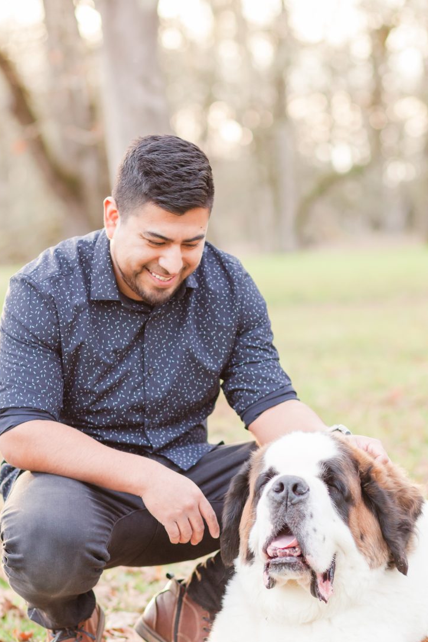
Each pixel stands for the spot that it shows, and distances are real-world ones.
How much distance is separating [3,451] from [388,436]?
4.54 metres

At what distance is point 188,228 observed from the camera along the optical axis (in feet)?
11.5

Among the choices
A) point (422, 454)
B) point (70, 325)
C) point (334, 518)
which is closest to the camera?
point (334, 518)

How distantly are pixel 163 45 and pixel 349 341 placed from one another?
332 inches

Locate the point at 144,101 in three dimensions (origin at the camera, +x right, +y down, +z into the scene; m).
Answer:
(-0.83, -2.64, 11.06)

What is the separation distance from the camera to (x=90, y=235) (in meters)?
4.03

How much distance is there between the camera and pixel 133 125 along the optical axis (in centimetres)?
1099

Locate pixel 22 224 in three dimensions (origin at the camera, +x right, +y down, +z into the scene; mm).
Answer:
(-7213, -3638, 34139)

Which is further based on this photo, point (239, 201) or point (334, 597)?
point (239, 201)

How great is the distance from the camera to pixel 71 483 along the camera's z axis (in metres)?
3.40

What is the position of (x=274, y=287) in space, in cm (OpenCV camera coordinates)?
(129, -70, 1957)

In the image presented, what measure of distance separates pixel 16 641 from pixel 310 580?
1.59 meters

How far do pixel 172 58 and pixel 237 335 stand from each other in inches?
833

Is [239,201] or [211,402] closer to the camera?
[211,402]

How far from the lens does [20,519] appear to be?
329cm

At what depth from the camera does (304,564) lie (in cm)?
296

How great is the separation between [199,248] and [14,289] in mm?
765

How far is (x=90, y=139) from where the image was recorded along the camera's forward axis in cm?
1545

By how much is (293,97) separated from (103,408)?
1298 inches

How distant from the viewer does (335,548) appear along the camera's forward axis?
301 centimetres

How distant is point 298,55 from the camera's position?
2220cm

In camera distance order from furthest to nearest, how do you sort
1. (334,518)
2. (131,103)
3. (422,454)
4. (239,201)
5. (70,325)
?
(239,201)
(131,103)
(422,454)
(70,325)
(334,518)
